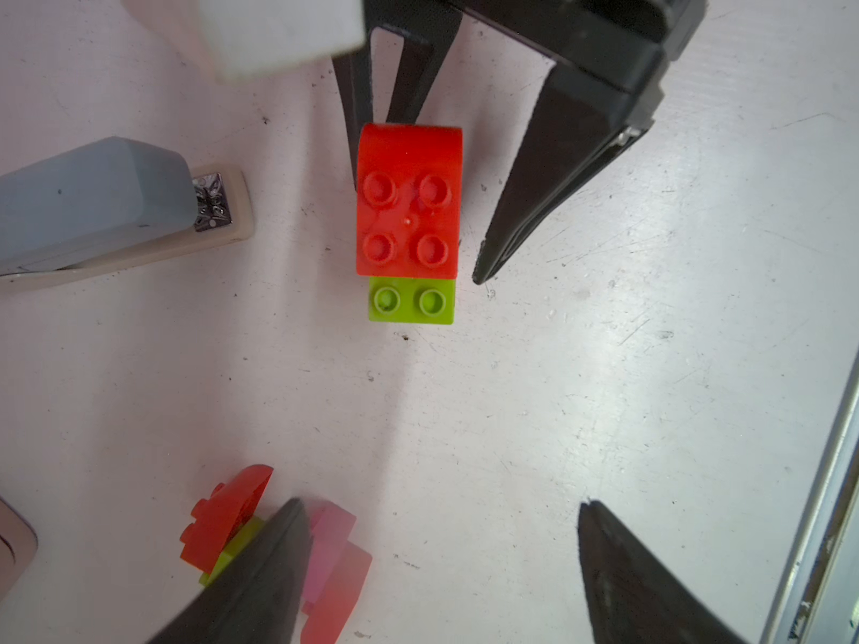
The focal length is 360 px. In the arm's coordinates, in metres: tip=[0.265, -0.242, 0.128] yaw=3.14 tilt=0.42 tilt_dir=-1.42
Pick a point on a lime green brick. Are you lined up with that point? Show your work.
Lime green brick: pixel (412, 301)
Where the gripper would land: (452, 397)
Gap right in the picture ≈ -0.012 m
Gap up in the picture ≈ 0.054 m
Picture right, in the arm's axes = (cos(yaw), sin(yaw)) = (cos(3.14), sin(3.14)) = (-1.000, 0.002)
Picture up, in the arm's axes = (-sin(yaw), cos(yaw)) = (-0.002, -1.000)
Move = gap right × picture right + gap up × picture up = -0.012 × (-1.000, 0.002) + 0.054 × (-0.002, -1.000) = (0.012, -0.054) m
Goal = tip + move = (0.265, -0.242) + (0.012, -0.054) = (0.277, -0.296) m
Length of the move = √(0.012² + (-0.054)²) = 0.055 m
Lined up (within 0.02 m)? 0.055 ≥ 0.02, so no
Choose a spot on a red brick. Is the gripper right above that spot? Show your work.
Red brick: pixel (407, 202)
Where the gripper would land: (452, 397)
Gap right in the picture ≈ -0.012 m
Gap up in the picture ≈ 0.085 m
Picture right, in the arm's axes = (cos(yaw), sin(yaw)) = (cos(3.14), sin(3.14)) = (-1.000, 0.002)
Picture up, in the arm's axes = (-sin(yaw), cos(yaw)) = (-0.002, -1.000)
Move = gap right × picture right + gap up × picture up = -0.012 × (-1.000, 0.002) + 0.085 × (-0.002, -1.000) = (0.012, -0.085) m
Goal = tip + move = (0.265, -0.242) + (0.012, -0.085) = (0.277, -0.327) m
Length of the move = √(0.012² + (-0.085)²) = 0.086 m
Lined up (within 0.02 m)? 0.086 ≥ 0.02, so no
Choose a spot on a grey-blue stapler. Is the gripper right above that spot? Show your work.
Grey-blue stapler: pixel (61, 211)
Where the gripper would land: (452, 397)
Gap right in the picture ≈ -0.162 m
Gap up in the picture ≈ 0.091 m
Picture right, in the arm's axes = (cos(yaw), sin(yaw)) = (cos(3.14), sin(3.14)) = (-1.000, 0.002)
Picture up, in the arm's axes = (-sin(yaw), cos(yaw)) = (-0.002, -1.000)
Move = gap right × picture right + gap up × picture up = -0.162 × (-1.000, 0.002) + 0.091 × (-0.002, -1.000) = (0.162, -0.091) m
Goal = tip + move = (0.265, -0.242) + (0.162, -0.091) = (0.427, -0.333) m
Length of the move = √(0.162² + (-0.091)²) = 0.186 m
Lined up (within 0.02 m)? 0.186 ≥ 0.02, so no
